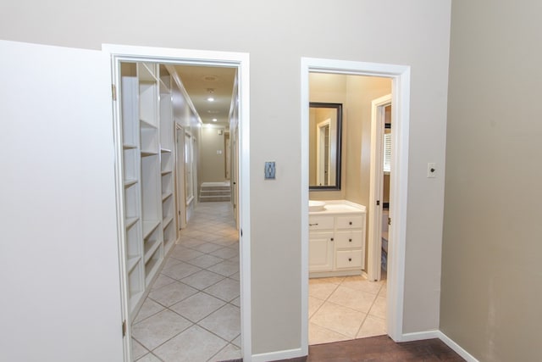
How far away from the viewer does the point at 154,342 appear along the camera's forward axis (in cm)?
209

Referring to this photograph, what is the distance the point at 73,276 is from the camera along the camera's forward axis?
5.09 feet

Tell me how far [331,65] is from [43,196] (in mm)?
1910

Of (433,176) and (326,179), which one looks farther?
(326,179)

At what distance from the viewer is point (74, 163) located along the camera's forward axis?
4.99ft

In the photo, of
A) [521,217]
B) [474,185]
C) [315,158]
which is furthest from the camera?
[315,158]

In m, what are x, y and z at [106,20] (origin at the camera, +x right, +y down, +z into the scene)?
(-0.96, -0.93, 1.56)

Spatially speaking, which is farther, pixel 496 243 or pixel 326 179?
pixel 326 179

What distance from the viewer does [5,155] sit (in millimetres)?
1429

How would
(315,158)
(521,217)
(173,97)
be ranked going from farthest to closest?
(173,97) → (315,158) → (521,217)

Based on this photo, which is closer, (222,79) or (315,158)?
(315,158)

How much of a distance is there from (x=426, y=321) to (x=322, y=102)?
2508 millimetres

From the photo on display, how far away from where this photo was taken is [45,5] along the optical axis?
1.50 metres

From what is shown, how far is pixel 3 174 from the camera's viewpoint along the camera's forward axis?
1434 millimetres

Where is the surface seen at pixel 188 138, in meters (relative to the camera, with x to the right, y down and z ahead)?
(-2.05, -1.05, 6.67)

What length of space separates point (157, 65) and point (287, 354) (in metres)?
3.43

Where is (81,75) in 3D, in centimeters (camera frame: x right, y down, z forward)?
(-106, -59, 150)

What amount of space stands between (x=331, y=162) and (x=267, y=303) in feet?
6.95

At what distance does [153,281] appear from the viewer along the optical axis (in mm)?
3100

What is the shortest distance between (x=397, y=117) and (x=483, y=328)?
1.52 meters

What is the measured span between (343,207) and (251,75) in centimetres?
214

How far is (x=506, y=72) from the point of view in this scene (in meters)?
1.59

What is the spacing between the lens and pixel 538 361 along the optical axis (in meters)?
1.45
